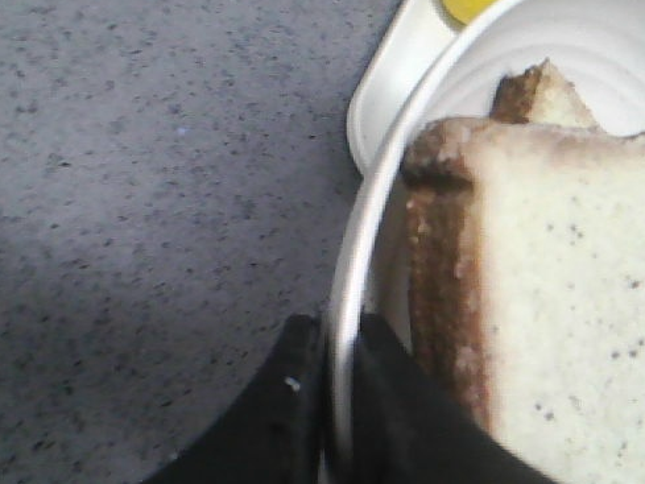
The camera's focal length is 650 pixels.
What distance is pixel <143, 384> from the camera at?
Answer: 23.0 cm from the camera.
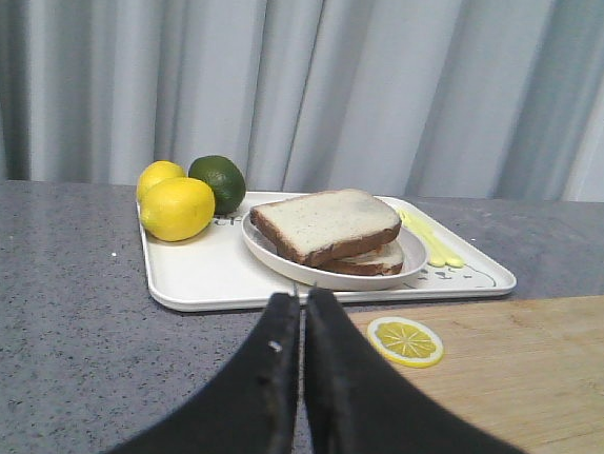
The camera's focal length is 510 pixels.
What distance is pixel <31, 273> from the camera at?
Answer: 44.7 cm from the camera.
